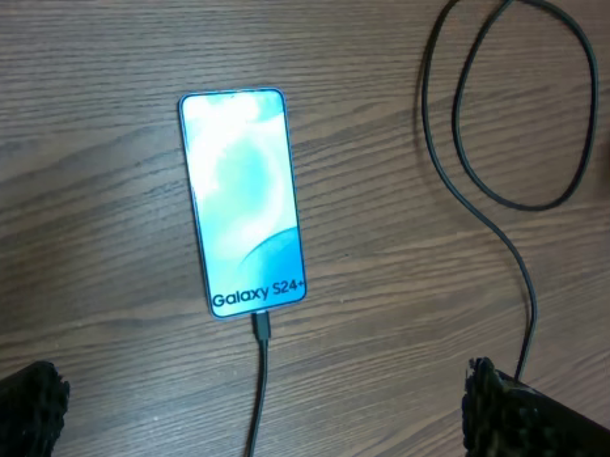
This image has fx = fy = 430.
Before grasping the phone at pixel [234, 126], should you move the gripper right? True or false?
False.
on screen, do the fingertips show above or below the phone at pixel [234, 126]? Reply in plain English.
In the picture, the fingertips are below the phone at pixel [234, 126].
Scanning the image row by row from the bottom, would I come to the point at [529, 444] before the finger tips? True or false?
True.
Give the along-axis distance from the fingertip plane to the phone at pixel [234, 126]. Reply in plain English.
The approach-axis offset between the TCP and the phone at pixel [234, 126] is 9.1 inches.
